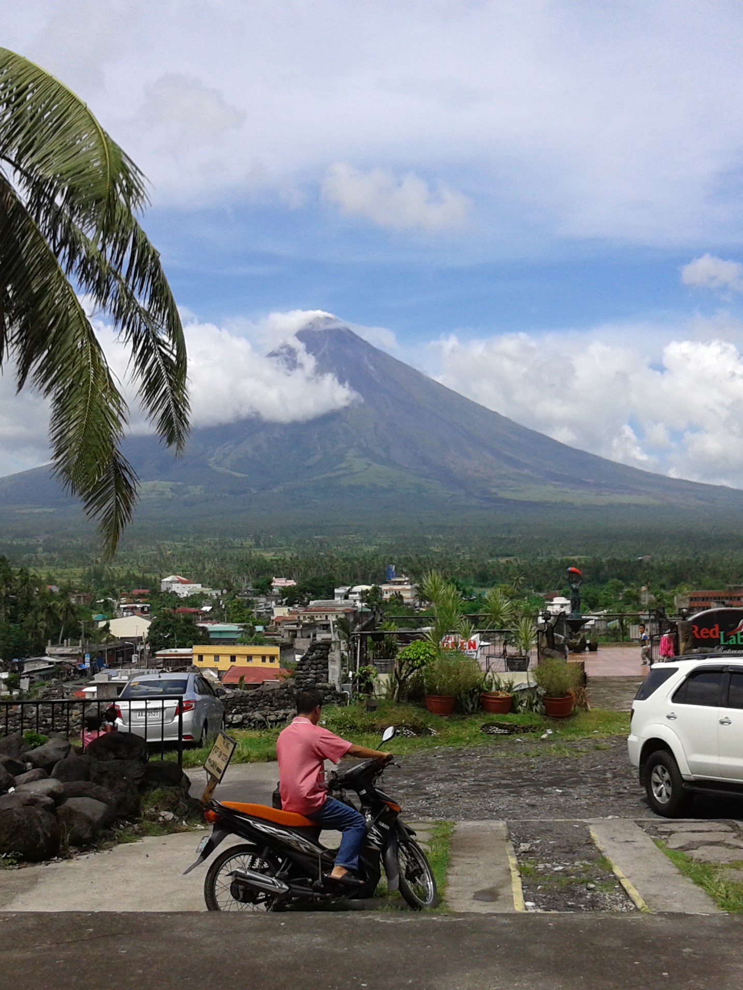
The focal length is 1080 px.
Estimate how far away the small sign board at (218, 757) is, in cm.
698.8
